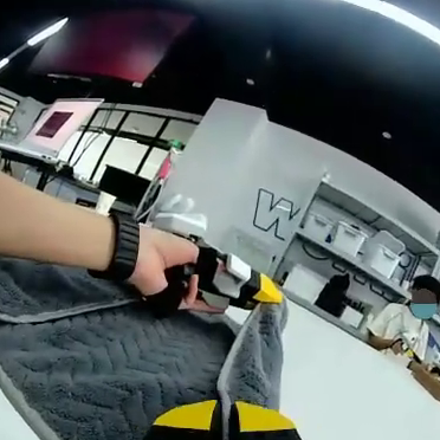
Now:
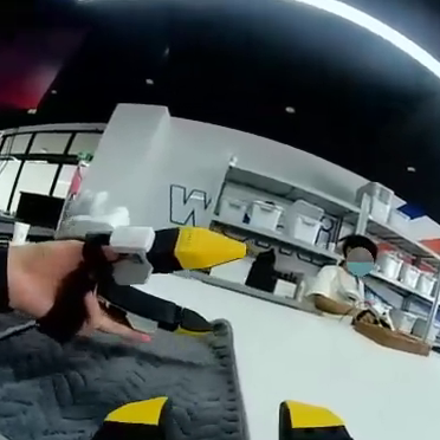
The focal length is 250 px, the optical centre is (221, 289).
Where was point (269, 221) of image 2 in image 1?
[351, 246]
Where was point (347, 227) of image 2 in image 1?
[423, 267]
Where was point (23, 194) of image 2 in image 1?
[108, 167]
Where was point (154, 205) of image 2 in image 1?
[239, 205]
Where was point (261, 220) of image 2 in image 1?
[344, 243]
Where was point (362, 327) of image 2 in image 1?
[420, 373]
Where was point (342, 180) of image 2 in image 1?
[427, 218]
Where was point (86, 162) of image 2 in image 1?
[177, 150]
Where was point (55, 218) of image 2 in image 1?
[137, 197]
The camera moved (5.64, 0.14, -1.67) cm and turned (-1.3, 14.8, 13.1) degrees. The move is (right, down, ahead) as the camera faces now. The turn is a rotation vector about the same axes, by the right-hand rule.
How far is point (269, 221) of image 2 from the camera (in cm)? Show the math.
Same point in image 1: (351, 246)
Lens distortion: too large to triangulate
Estimated depth ≈ 224.0 cm
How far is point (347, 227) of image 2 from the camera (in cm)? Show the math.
Same point in image 1: (423, 267)
Lens distortion: too large to triangulate
Estimated depth ≈ 283.3 cm
